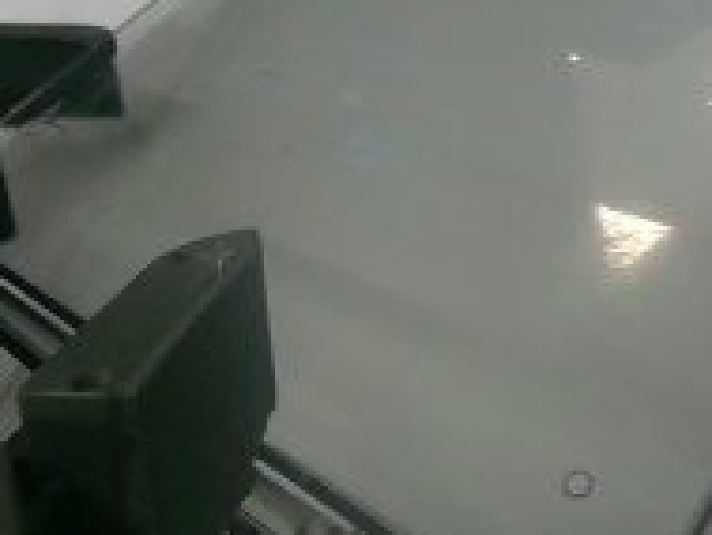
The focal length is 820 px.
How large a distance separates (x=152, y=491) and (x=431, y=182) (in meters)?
0.100

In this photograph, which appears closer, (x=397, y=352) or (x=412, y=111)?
(x=397, y=352)

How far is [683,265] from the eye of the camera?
0.120m

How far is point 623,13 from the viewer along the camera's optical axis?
5.84 inches

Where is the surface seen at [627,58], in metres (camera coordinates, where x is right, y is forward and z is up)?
(0.049, 0.143, 0.038)

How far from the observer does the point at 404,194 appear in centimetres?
16.2

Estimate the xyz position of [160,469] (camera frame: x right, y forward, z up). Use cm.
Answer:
(-1.6, 7.2, -1.7)

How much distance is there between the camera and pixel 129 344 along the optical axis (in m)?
0.075

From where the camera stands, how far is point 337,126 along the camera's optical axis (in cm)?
18.3

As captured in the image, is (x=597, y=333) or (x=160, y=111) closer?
(x=597, y=333)

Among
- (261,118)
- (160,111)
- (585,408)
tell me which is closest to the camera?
(585,408)

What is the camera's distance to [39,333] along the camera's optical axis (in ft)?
0.435

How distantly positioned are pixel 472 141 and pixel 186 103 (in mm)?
95

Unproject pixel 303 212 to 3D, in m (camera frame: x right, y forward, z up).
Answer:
(-0.010, 0.177, 0.011)

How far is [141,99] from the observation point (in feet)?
0.785

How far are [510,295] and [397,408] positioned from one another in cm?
2.7

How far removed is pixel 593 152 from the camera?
13.9 cm

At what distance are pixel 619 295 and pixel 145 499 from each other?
0.263ft

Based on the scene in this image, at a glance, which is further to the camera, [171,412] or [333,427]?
[333,427]

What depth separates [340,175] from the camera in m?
0.175

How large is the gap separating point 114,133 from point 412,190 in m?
0.111

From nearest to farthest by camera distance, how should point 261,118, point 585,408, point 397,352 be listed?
point 585,408, point 397,352, point 261,118

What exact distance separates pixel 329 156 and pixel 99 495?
4.68 inches
